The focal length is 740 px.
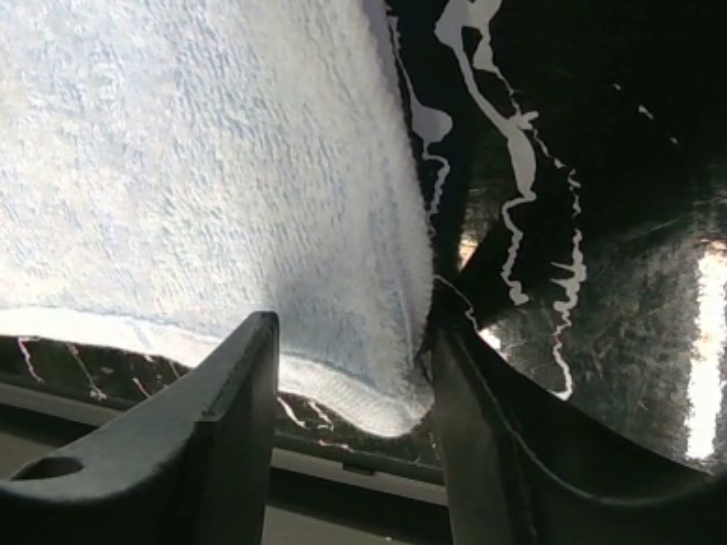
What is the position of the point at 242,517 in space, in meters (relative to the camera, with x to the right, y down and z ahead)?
(-0.017, 0.035, 0.105)

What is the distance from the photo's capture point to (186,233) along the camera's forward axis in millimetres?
148

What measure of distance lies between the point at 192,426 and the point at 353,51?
0.189ft

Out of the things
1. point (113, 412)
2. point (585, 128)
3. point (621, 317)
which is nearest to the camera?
point (585, 128)

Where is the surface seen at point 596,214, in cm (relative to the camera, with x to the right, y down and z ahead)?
(3.8, -0.9, 11.9)

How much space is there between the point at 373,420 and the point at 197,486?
3.51 inches

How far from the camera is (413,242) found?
130mm

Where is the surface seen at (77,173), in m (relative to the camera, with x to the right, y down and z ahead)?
(-0.059, -0.020, 0.150)

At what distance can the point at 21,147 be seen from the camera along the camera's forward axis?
15.0cm

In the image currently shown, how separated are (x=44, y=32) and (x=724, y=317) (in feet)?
0.420

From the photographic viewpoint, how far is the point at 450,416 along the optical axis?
126 millimetres

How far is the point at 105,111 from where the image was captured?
0.444ft

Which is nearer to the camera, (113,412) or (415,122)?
(415,122)

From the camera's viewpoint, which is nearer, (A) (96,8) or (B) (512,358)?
(A) (96,8)

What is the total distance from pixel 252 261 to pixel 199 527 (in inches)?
2.90

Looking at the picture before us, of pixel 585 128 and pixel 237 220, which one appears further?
pixel 237 220

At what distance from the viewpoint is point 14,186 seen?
16.0 cm

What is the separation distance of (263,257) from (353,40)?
0.052 m

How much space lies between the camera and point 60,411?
0.259 metres

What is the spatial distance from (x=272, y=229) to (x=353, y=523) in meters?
0.124

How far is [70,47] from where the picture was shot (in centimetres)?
12.9

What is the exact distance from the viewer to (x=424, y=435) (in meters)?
0.180

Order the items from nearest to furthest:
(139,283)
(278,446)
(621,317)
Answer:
(621,317) → (139,283) → (278,446)
